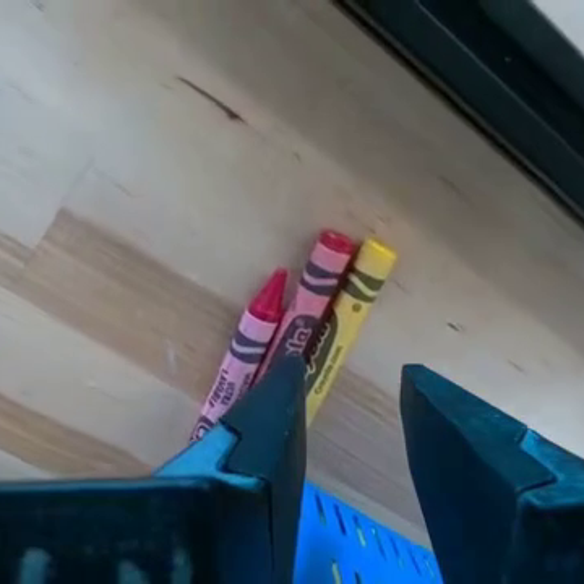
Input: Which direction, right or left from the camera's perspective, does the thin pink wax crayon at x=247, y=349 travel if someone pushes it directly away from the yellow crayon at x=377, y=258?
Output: Left.
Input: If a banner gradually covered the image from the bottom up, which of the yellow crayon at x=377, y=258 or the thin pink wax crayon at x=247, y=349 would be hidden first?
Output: The thin pink wax crayon.
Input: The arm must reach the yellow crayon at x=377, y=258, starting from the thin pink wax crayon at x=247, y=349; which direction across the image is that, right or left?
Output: Right.
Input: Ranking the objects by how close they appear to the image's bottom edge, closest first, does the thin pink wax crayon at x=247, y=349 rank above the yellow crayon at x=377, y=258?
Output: Yes.
